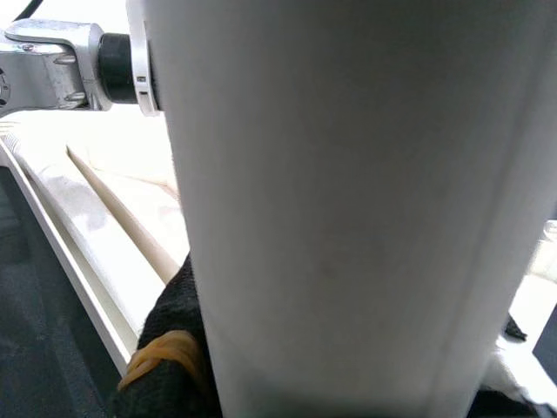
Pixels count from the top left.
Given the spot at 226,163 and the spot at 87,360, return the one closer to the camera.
the spot at 226,163
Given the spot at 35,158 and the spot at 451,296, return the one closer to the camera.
the spot at 451,296
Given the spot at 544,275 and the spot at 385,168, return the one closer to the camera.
the spot at 385,168
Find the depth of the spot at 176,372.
0.059 m
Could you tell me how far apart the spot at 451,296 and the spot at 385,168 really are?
0.023 m
